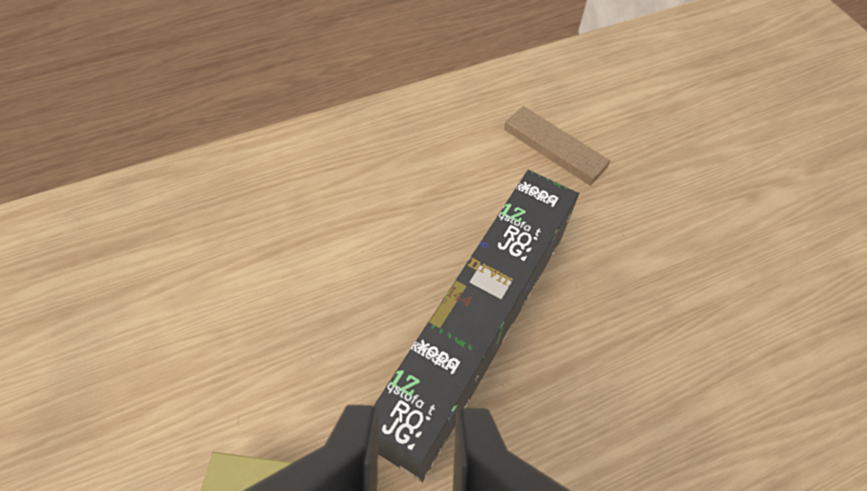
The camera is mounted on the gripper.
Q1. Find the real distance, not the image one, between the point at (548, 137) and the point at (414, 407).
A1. ~8.7 inches.

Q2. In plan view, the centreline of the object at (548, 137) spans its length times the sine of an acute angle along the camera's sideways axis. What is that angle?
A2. ~51 deg.

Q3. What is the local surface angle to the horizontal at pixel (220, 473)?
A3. ~0 deg.

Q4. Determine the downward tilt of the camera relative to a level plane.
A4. ~59 deg.

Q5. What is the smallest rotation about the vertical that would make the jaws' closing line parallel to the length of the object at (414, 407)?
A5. ~60 deg.

